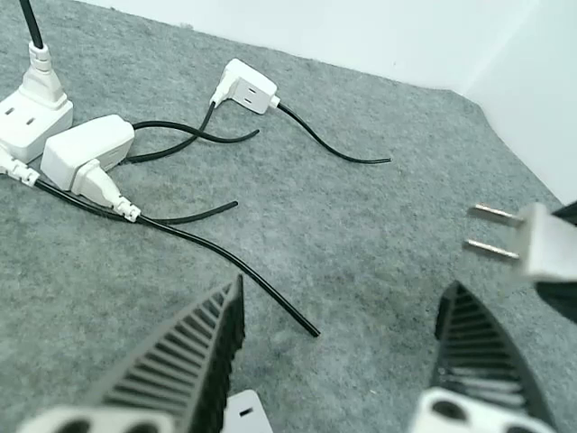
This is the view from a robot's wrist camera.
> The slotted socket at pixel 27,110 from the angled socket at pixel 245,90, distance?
~7.3 inches
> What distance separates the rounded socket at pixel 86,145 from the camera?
~8.8 inches
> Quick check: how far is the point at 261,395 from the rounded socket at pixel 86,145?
~6.5 inches
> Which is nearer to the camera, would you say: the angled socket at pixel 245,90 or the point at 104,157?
the point at 104,157
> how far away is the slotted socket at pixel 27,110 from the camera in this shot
~9.3 inches
